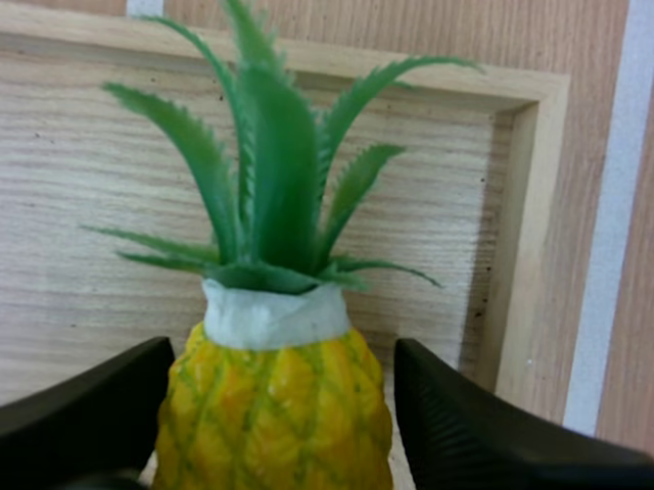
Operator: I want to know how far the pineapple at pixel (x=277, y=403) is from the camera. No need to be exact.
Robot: ~7 centimetres
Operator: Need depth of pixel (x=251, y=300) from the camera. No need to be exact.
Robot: ~8 centimetres
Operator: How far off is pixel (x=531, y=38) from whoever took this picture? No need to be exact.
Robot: ~13 centimetres
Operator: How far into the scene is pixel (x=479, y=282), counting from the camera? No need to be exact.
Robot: ~13 centimetres
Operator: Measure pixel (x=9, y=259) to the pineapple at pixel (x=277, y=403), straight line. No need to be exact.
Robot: ~11 centimetres
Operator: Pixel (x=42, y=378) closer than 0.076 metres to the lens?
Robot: no
